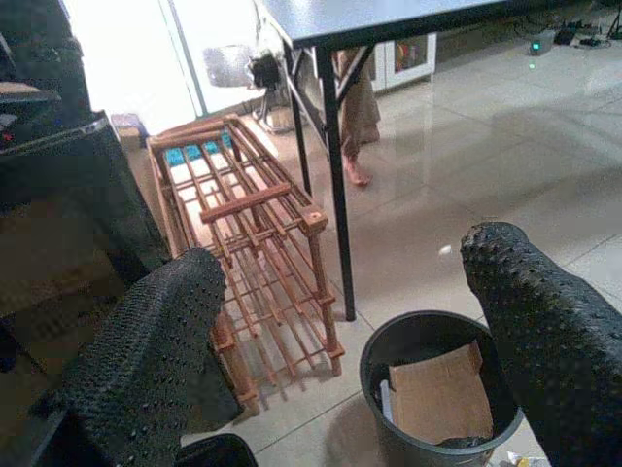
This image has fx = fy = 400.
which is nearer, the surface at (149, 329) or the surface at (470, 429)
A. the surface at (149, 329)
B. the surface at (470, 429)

A

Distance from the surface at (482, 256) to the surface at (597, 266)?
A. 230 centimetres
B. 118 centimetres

B

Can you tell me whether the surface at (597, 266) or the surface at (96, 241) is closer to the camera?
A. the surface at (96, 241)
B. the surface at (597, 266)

A

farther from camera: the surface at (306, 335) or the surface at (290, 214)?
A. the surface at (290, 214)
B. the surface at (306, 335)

B

